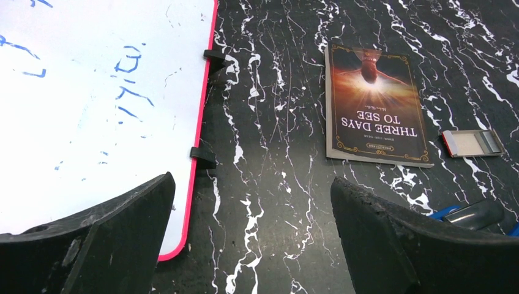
Measured left/right from the fingertips, the book at <375, 125> sits 18 cm right.
Along the gripper's pointing direction, the book at <375, 125> lies ahead of the fingertips by 19 cm.
